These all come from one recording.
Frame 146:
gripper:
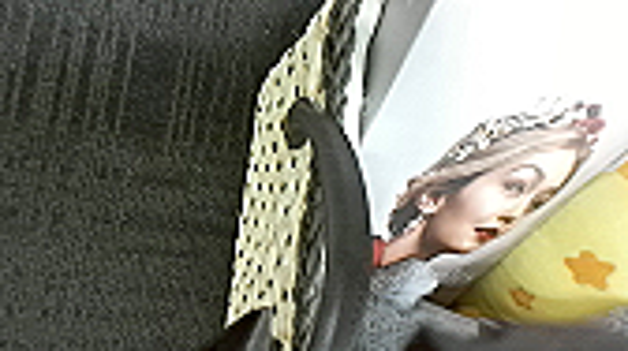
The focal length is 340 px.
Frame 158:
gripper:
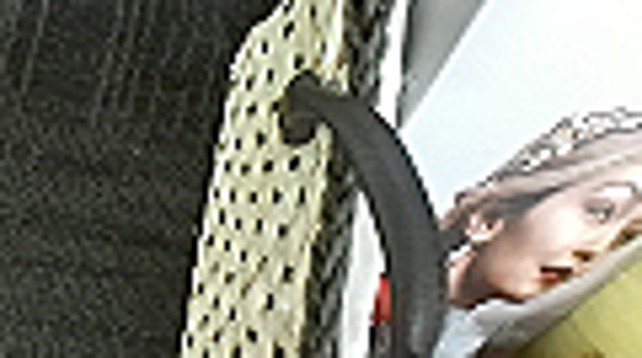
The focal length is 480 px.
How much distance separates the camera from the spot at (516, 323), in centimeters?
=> 26.3 cm
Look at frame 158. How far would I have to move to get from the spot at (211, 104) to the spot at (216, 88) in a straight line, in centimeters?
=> 1.1 cm
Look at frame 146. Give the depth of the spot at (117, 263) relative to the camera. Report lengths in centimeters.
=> 27.8 cm
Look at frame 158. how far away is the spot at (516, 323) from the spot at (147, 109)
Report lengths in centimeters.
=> 24.2 cm
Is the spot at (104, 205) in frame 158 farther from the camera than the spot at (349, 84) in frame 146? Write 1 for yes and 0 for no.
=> 1
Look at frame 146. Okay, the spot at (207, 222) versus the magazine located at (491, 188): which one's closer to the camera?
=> The magazine located at (491, 188)
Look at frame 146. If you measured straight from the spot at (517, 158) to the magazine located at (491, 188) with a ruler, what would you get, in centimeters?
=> 2.3 cm
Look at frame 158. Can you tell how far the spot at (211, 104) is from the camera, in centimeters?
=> 30.0 cm
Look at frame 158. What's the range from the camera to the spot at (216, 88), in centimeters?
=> 30.2 cm
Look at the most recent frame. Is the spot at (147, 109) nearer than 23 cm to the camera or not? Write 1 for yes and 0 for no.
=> 0
